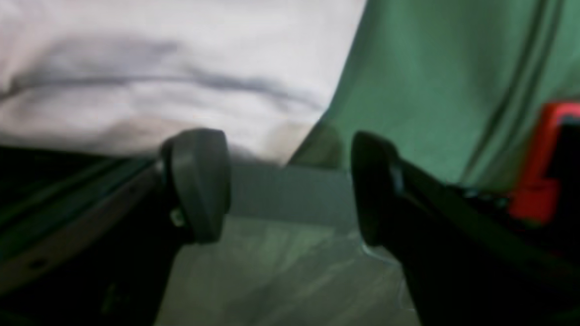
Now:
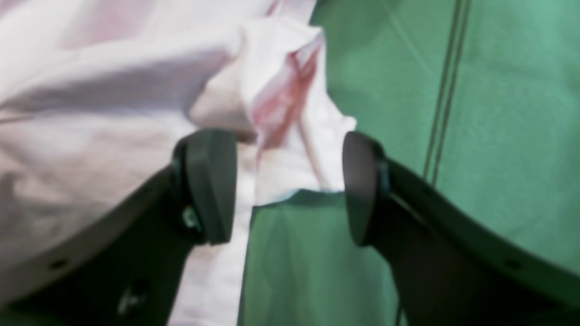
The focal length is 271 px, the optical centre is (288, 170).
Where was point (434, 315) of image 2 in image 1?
on the gripper
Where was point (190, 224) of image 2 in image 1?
on the gripper
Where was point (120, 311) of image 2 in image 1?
on the gripper
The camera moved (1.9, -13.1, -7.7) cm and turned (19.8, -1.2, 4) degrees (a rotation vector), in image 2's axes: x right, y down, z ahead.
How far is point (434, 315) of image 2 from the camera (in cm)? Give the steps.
In image 1: it moves with the camera, so can't triangulate
Depth by eye ≈ 6.8 cm
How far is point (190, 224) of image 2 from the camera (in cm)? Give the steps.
In image 1: it moves with the camera, so can't triangulate
Depth by eye ≈ 9.1 cm
